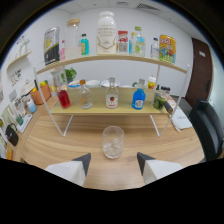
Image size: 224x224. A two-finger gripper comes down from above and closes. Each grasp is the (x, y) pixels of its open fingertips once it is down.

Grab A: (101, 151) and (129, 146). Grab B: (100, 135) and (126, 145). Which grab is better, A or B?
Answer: B

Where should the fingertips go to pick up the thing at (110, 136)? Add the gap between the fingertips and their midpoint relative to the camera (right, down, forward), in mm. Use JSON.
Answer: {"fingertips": [[99, 138], [126, 139]], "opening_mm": 83, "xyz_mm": [4, 81, 258]}

